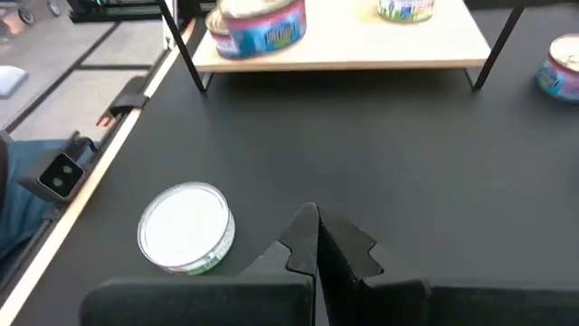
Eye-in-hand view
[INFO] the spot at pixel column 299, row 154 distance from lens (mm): 354
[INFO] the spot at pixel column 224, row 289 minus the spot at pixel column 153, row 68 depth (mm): -473
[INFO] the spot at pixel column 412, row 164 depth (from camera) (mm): 328
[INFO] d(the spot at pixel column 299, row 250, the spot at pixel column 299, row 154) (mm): 287
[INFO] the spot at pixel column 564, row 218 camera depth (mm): 272
